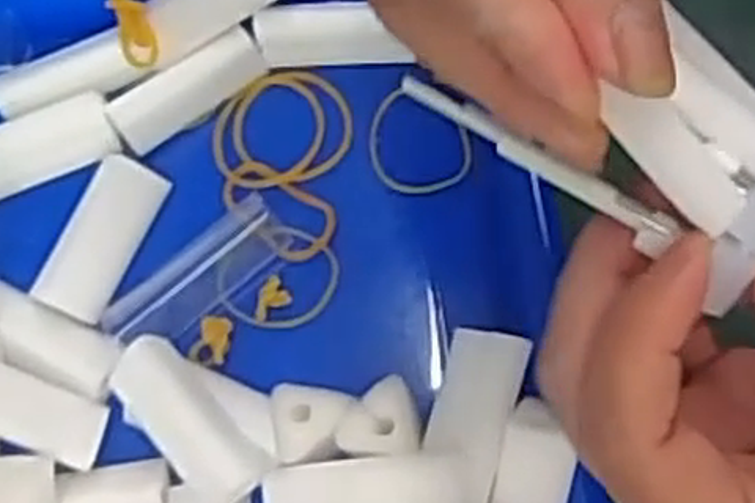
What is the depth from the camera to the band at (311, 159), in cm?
33.7
